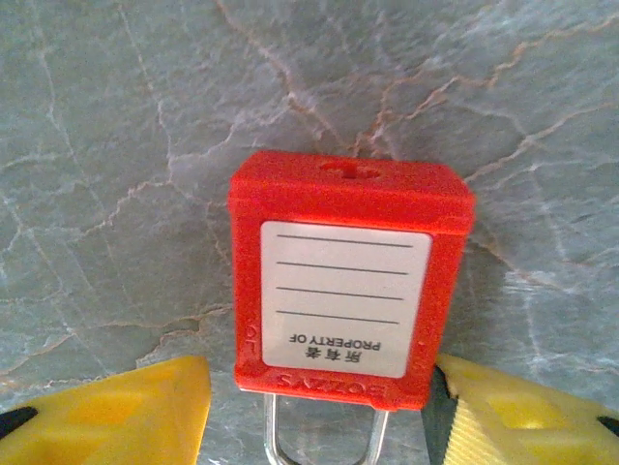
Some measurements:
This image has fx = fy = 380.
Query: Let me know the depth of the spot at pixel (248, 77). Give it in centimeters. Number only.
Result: 7.1
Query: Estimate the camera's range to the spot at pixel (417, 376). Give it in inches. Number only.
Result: 2.9
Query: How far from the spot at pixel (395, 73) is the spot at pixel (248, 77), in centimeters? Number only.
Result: 2.7
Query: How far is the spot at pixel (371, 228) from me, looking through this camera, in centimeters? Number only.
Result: 6.1
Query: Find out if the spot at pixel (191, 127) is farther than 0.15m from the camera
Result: no
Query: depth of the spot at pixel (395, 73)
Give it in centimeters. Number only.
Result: 6.8
